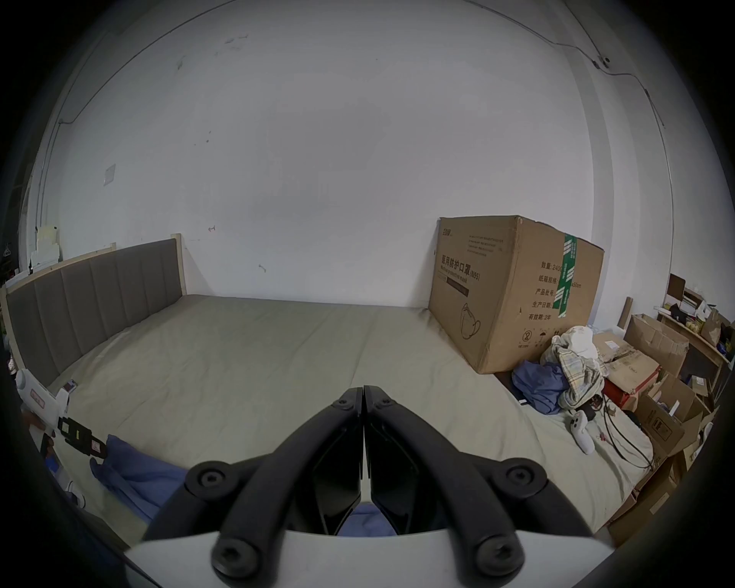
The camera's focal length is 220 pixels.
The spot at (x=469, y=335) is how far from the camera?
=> 71.6 centimeters.
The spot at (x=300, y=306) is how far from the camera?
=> 106.0 centimeters.
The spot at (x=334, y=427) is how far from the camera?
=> 6.9 centimeters.
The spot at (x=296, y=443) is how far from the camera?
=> 5.9 centimeters.
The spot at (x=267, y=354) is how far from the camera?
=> 63.2 centimeters.
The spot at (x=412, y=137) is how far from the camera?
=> 91.6 centimeters.
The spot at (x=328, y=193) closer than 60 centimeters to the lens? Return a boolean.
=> False
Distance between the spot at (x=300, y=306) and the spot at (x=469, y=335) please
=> 78.5 centimeters.
